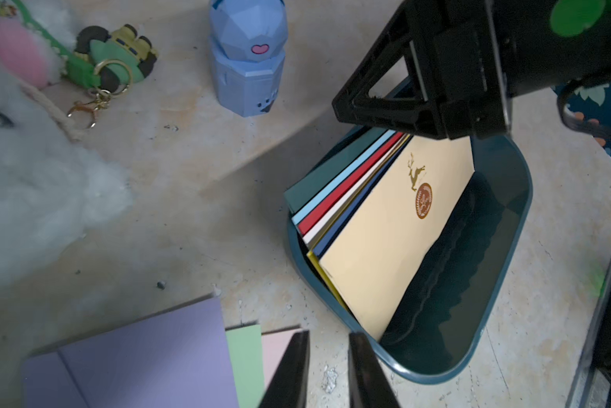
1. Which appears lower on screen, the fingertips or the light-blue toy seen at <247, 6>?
The fingertips
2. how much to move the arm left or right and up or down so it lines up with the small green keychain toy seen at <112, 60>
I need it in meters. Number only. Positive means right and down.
-0.173, -0.085
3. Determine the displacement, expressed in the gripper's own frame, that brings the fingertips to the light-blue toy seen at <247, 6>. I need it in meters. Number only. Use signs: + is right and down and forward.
-0.058, -0.116, 0.152
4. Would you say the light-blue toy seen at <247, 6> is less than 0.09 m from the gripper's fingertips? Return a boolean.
False
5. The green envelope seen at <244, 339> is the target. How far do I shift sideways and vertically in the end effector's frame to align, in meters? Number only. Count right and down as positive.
-0.066, 0.090
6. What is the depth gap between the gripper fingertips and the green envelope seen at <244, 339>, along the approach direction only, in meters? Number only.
0.067
